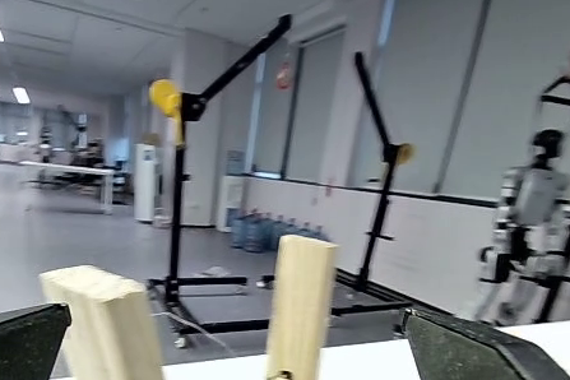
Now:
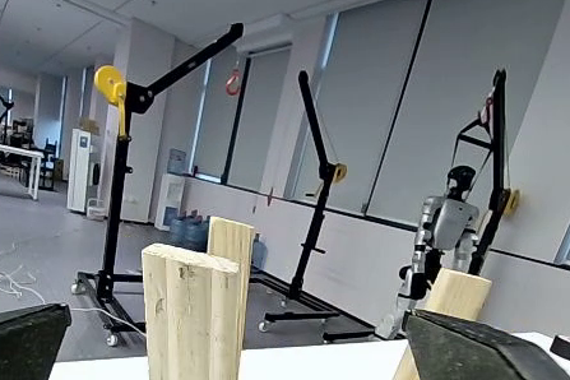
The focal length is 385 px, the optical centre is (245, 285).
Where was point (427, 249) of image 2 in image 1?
[512, 226]
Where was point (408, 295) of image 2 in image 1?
[492, 279]
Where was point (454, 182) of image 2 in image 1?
[541, 149]
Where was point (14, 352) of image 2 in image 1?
on the gripper
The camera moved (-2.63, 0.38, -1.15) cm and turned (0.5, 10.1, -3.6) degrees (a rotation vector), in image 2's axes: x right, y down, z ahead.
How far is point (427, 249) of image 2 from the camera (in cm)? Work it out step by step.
In image 1: (512, 226)
Lens distortion: small
Corrected for the turn = (512, 226) rotated by (-0.5, -10.1, 3.6) degrees = (424, 248)
Shift in x = 424 - 427 = -3 px, too small to triangulate
Estimated depth ≈ 203.2 cm
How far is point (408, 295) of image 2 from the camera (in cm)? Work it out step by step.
In image 1: (492, 279)
Lens distortion: small
Corrected for the turn = (492, 279) rotated by (-0.5, -10.1, 3.6) degrees = (405, 295)
Shift in x = 405 - 408 = -3 px, too small to triangulate
Estimated depth ≈ 213.5 cm
